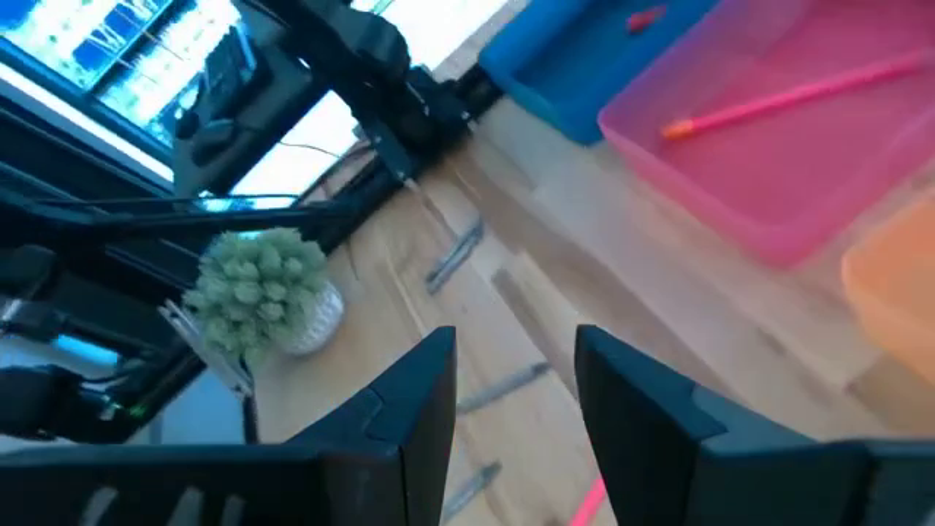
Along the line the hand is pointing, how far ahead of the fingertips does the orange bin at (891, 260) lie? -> 16.2 cm
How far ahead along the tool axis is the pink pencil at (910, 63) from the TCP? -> 28.8 cm
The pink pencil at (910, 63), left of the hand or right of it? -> Right
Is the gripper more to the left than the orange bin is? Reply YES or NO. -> YES
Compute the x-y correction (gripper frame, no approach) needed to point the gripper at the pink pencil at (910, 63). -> 31.4 cm to the right; 7.3 cm up
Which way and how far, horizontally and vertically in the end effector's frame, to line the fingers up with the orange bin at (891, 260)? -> 23.1 cm to the right; 3.9 cm down
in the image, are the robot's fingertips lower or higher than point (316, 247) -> Lower
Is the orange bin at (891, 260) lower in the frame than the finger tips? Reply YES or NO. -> NO
